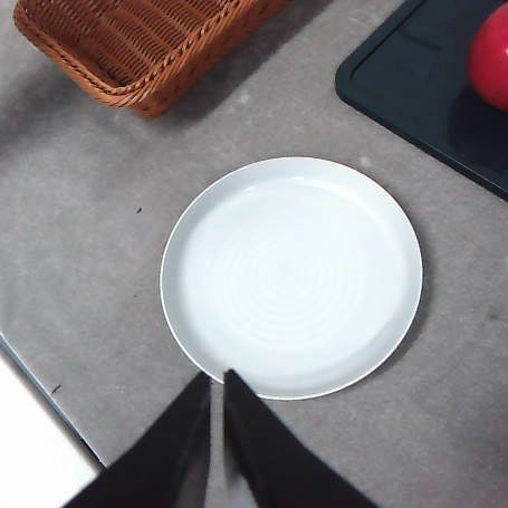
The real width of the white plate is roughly 7.3 inches.
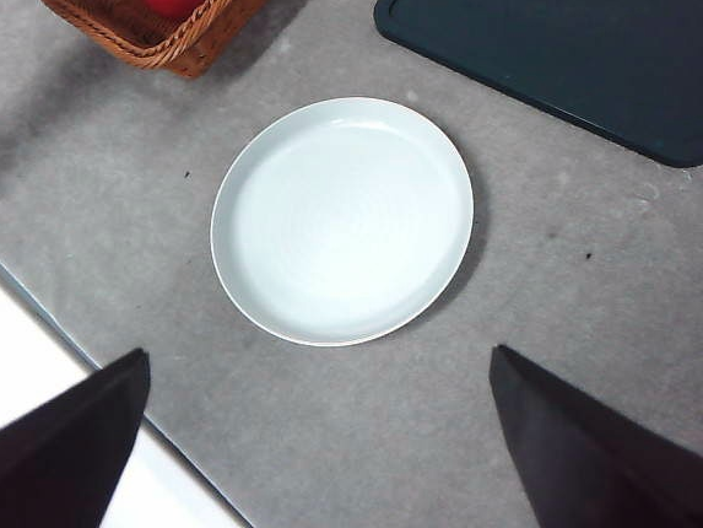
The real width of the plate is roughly 7.3 inches.
